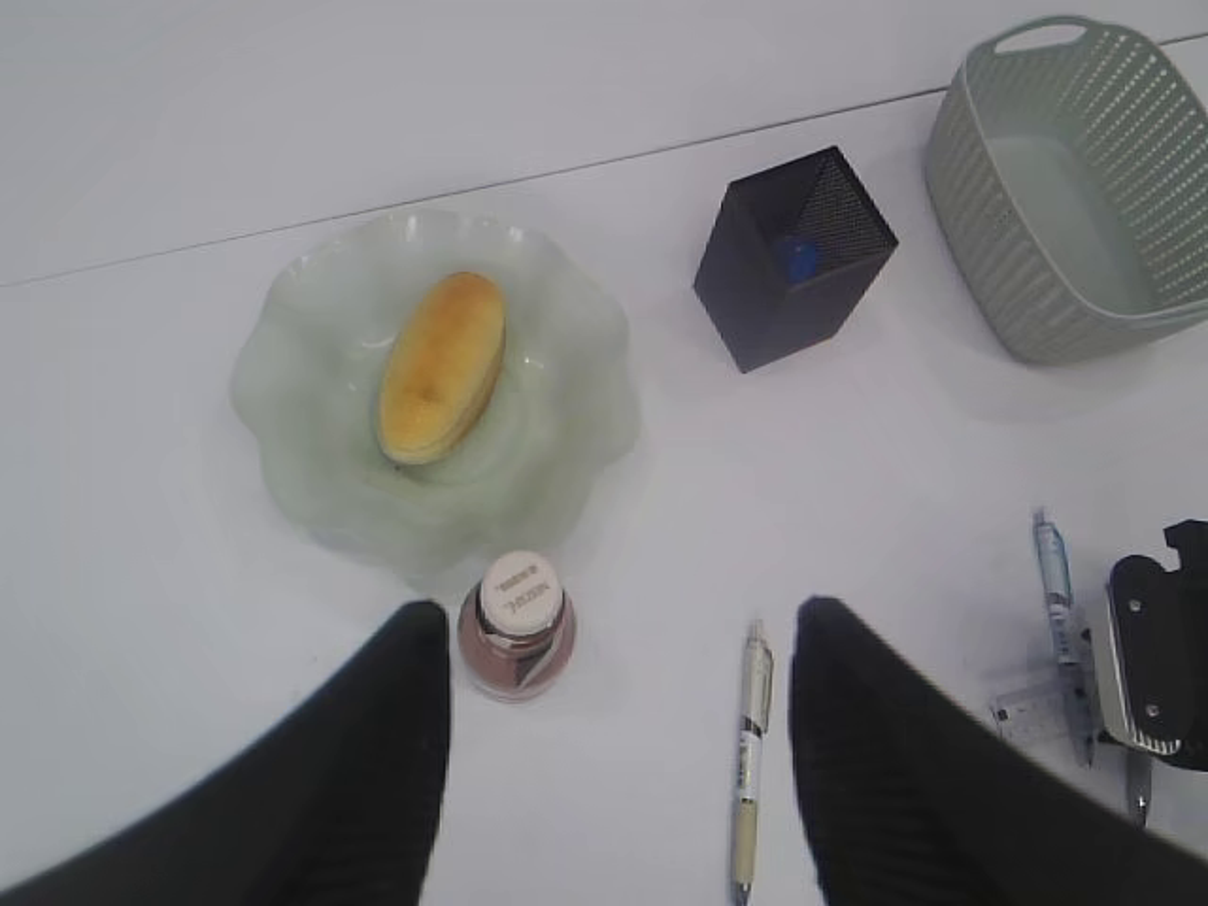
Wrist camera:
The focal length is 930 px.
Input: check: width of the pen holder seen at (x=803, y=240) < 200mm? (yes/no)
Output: yes
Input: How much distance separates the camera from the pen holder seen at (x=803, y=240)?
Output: The depth at the pen holder seen at (x=803, y=240) is 575mm.
